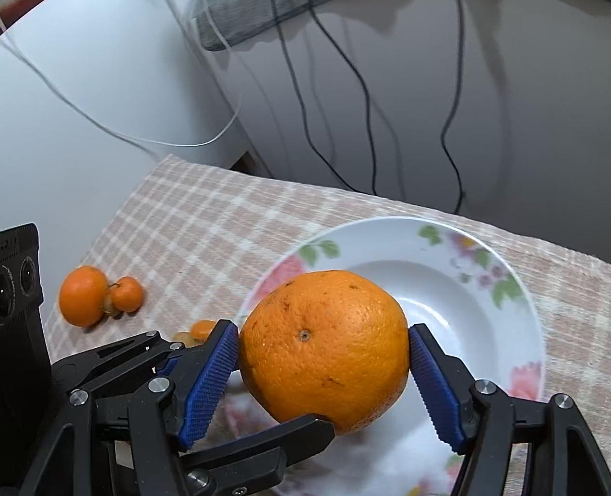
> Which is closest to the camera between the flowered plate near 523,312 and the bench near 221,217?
the flowered plate
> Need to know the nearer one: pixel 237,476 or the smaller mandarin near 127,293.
pixel 237,476
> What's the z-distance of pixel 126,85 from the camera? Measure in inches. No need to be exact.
15 inches
